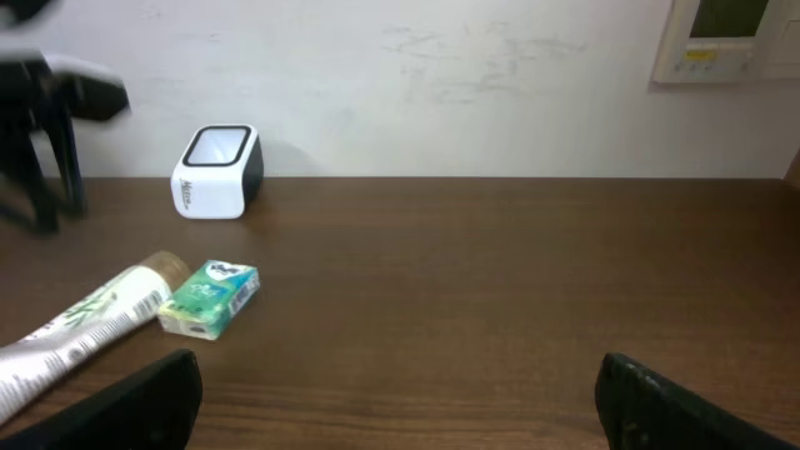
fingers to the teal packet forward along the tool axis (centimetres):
20
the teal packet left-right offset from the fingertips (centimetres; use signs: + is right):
-16
